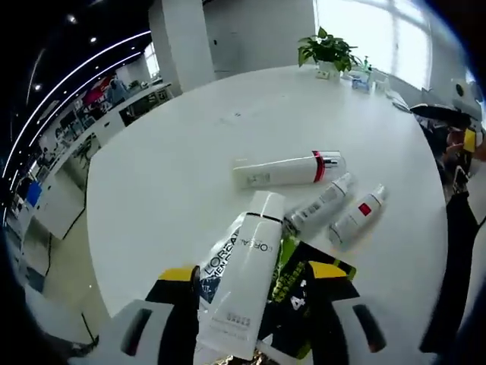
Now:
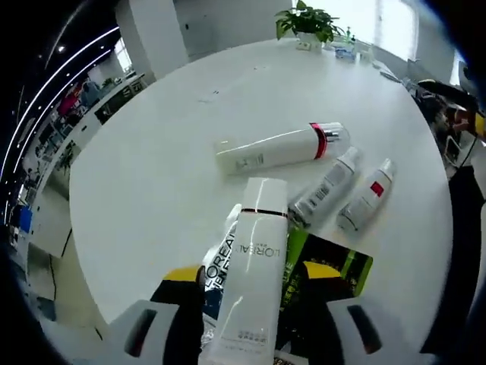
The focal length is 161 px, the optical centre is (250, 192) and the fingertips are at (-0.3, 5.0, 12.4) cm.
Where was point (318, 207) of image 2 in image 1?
[308, 219]
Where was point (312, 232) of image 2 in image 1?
[303, 240]
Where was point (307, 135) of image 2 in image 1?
[308, 161]
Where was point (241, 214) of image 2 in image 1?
[246, 218]
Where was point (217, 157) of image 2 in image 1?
[233, 172]
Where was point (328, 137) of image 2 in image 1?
[326, 164]
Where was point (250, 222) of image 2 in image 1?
[253, 223]
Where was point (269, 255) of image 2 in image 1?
[264, 249]
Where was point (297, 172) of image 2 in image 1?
[297, 192]
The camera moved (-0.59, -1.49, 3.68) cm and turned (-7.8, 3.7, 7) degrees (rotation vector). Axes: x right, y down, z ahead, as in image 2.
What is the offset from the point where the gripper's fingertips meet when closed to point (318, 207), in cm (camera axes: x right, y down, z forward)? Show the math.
Match in image 1: (308, 219)
Lens distortion: small
Without the rotation = (308, 219) rotated by (7.8, -3.7, -7) degrees = (297, 190)
Disparity in x = 297 − 318 = -21 px
Pixels from centre = 297 − 250 = 47 px
Depth = (focal length × move right − pixels from centre × move ahead) / disparity = (161 × (-0.59) − 47 × 3.68) / (-21) = (-94.99 − 172.96) / (-21) = -267.95 / (-21) = 12.8 cm
Right of the camera ≈ 5.8 cm
Down from the camera ≈ 1.3 cm
Offset = (right, down, depth) − fingertips = (5.8, 1.3, 12.8) − (-0.3, 5.0, 12.4) = (6.1, -3.7, 0.4) cm
Between the fingers? no
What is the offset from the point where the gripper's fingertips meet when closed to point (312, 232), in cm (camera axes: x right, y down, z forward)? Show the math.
Match in image 1: (303, 240)
Lens distortion: small
Without the rotation = (303, 240) rotated by (7.8, -3.7, -7) degrees = (294, 210)
Disparity in y = 210 − 232 = -22 px
Pixels from centre = 210 − 192 = 18 px
Depth = (focal length × move down − pixels from centre × move ahead) / disparity = (161 × (-1.49) − 18 × 3.68) / (-22) = (-239.89 − 66.24) / (-22) = -306.13 / (-22) = 13.9 cm
Right of the camera ≈ 5.8 cm
Down from the camera ≈ 3.7 cm
Offset = (right, down, depth) − fingertips = (5.8, 3.7, 13.9) − (-0.3, 5.0, 12.4) = (6.1, -1.3, 1.5) cm
Between the fingers? no
